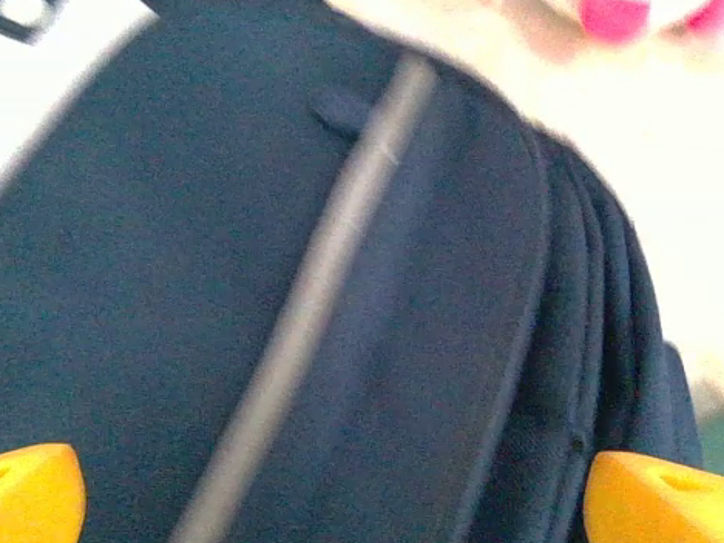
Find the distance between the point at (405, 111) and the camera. 19.4 cm
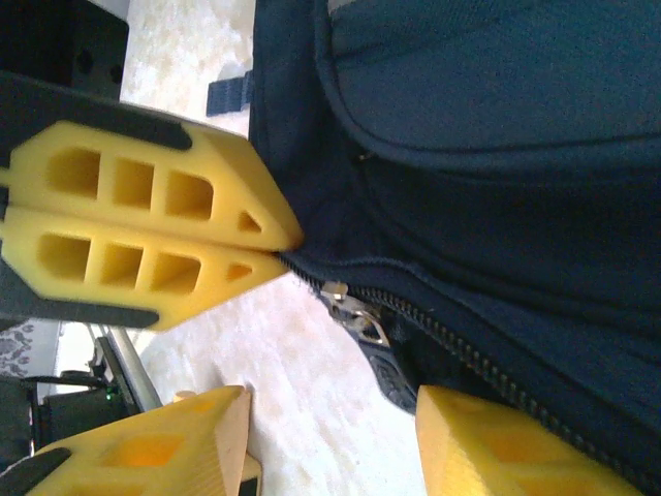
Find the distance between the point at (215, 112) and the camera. 30.2 cm
